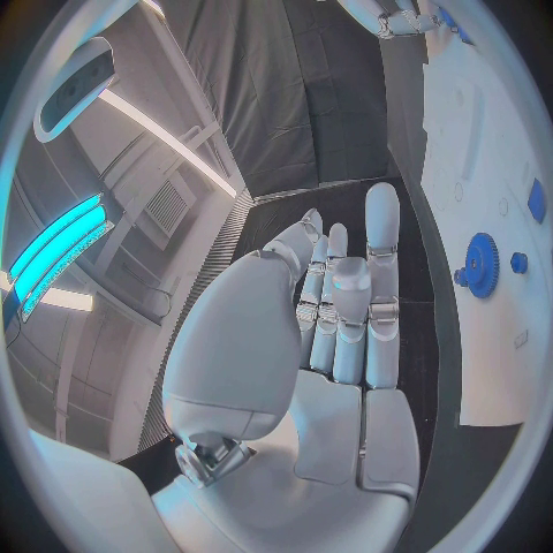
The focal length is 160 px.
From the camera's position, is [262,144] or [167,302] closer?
[262,144]

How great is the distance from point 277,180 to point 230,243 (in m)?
0.593

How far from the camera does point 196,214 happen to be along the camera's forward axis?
1964 millimetres

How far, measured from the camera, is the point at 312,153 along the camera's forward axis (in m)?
1.003

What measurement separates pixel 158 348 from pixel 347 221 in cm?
198.1

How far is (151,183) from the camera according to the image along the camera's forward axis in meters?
1.163

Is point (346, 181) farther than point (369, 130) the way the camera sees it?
Yes

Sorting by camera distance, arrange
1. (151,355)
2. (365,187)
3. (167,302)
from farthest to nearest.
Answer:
(167,302) → (151,355) → (365,187)

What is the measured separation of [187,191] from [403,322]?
231.6cm

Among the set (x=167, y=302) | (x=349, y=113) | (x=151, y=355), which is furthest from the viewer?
(x=167, y=302)

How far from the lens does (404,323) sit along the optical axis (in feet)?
1.944

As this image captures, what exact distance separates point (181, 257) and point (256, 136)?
1524 mm

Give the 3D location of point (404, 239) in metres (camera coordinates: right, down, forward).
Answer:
(0.728, -0.182, 0.722)

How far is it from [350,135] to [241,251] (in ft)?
3.471

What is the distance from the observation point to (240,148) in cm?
111.0

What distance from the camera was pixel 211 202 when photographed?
201.6cm

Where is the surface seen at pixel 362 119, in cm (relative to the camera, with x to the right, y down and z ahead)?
(54.0, -82.7, 73.0)

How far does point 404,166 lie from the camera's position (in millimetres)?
341

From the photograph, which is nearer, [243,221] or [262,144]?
[262,144]

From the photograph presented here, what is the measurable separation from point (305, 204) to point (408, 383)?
1106 millimetres

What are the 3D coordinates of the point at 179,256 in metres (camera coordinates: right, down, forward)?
(-1.351, -0.239, 1.862)

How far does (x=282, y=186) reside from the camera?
127.7 cm

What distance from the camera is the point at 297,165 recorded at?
1102 mm
